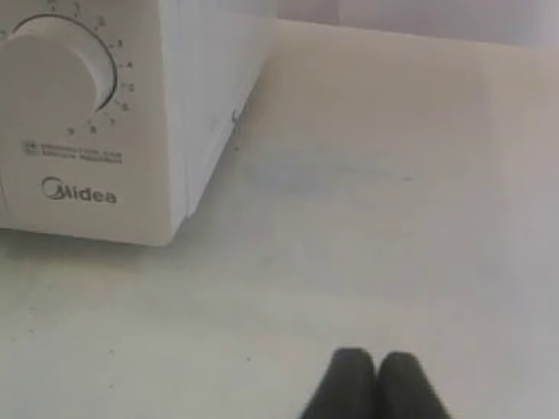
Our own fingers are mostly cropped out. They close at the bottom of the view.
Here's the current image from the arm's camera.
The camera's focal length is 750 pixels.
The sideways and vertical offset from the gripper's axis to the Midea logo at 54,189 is 15.1 centimetres left and 4.7 centimetres down.
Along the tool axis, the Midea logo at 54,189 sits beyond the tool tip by 24.2 centimetres.
